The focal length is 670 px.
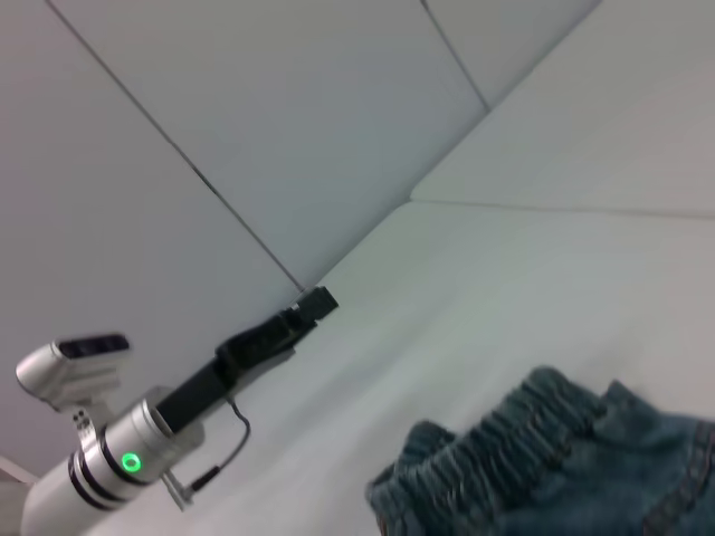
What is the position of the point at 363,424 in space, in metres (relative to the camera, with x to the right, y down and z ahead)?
(-0.001, 0.138, 0.603)

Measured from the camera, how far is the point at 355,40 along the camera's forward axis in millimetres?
912

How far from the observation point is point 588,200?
0.651 meters

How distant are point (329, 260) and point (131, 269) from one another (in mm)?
266

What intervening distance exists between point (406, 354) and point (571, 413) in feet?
1.044

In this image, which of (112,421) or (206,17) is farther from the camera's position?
(206,17)

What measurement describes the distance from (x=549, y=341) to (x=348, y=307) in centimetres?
32.7

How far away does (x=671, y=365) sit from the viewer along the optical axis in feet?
1.427

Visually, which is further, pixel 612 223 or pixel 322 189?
pixel 322 189

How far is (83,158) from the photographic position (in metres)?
0.785

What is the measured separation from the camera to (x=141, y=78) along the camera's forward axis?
79.9 cm

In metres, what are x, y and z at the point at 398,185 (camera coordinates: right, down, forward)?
(0.049, -0.123, 0.986)

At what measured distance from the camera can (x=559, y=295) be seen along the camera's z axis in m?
0.567

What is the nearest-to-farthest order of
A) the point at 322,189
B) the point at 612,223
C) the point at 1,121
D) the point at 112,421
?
the point at 112,421 < the point at 612,223 < the point at 1,121 < the point at 322,189

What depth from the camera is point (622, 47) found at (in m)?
0.893

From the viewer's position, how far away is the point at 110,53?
0.779m

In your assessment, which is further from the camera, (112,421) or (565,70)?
(565,70)

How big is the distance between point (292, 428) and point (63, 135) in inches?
16.53

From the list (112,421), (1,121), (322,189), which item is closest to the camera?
(112,421)

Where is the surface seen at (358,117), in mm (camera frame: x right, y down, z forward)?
(-9, -210, 935)

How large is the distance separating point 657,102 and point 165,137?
55.8cm

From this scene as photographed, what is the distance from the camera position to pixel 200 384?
464 mm

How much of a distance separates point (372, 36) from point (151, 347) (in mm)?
506
